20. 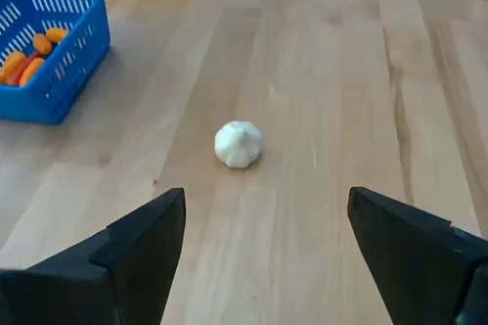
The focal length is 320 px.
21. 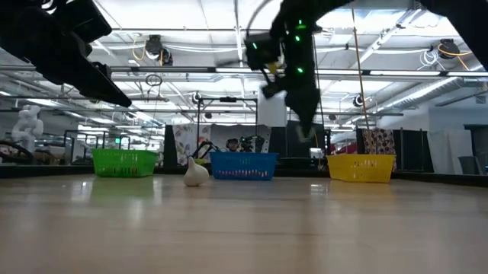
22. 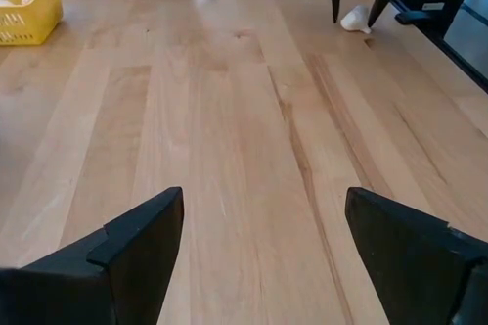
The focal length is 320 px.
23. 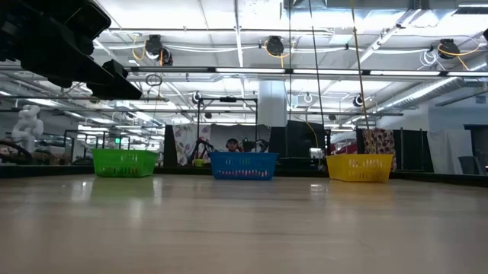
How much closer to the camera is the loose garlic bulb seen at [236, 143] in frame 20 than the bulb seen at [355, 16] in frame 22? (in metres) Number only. 0.193
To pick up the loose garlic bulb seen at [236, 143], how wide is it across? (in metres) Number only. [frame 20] 0.038
